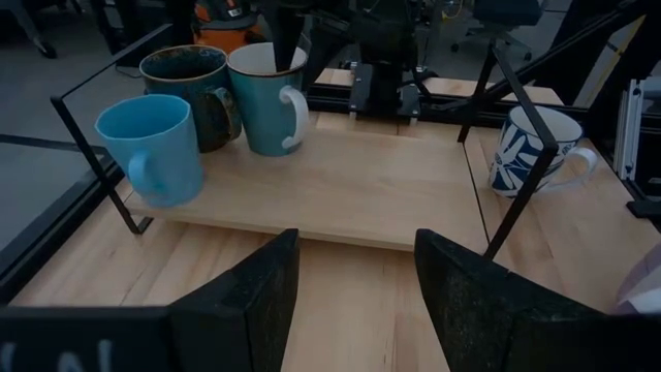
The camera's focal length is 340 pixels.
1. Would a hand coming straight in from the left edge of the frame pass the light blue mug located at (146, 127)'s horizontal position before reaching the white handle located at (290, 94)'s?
yes
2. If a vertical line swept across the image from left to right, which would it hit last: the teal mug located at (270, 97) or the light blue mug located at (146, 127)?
the teal mug
